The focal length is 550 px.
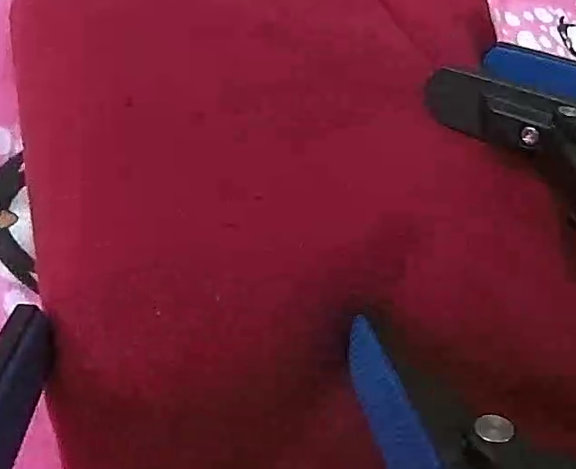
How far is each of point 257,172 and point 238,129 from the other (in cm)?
1.3

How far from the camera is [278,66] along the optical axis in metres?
0.148

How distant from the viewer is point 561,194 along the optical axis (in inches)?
6.17

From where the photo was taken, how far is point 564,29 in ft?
1.207

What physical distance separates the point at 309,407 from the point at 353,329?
20mm

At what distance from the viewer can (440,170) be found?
5.93 inches

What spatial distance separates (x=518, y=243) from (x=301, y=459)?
0.082 meters

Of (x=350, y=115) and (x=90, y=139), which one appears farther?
(x=350, y=115)

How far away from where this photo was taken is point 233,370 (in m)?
0.115

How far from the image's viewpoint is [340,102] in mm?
151

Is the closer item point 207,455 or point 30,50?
point 207,455

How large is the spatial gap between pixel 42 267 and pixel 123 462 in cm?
4.7

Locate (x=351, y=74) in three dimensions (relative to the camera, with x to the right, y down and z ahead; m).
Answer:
(0.019, -0.046, 0.156)

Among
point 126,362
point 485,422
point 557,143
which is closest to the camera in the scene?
point 485,422

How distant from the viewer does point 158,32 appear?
141mm

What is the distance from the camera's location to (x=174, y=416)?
0.109 metres

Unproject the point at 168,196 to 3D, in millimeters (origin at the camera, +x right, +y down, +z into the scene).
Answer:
(-27, -9, 125)

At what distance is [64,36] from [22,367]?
0.092 meters

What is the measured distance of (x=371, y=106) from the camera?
15.4 centimetres

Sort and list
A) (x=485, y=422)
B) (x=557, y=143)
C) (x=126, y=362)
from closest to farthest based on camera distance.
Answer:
(x=485, y=422), (x=126, y=362), (x=557, y=143)

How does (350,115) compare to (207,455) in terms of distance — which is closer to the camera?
(207,455)

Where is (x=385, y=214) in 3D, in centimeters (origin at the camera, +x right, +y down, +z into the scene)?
(2.5, -0.5, 14.0)

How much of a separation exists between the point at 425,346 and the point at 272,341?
4.0cm
